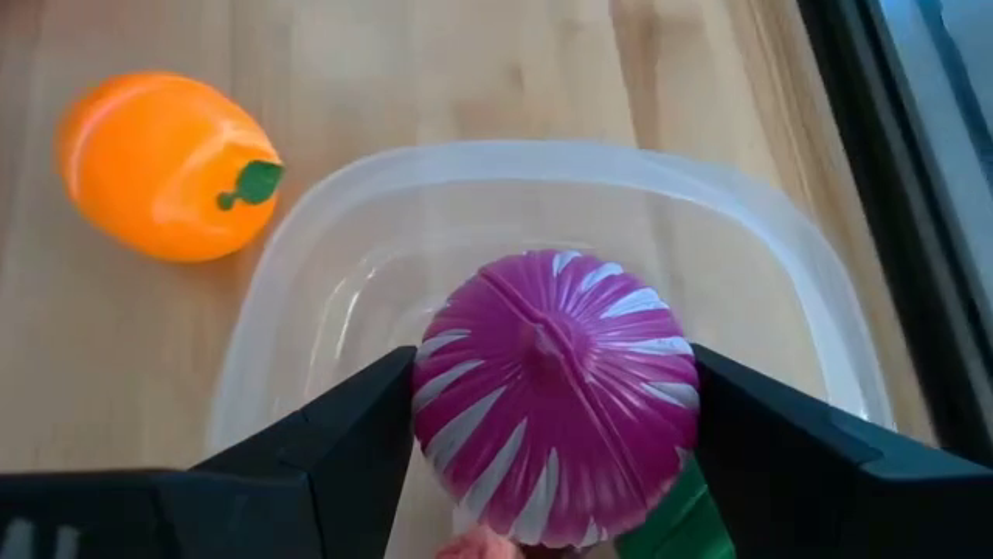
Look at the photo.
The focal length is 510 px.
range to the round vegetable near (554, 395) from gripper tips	29 mm
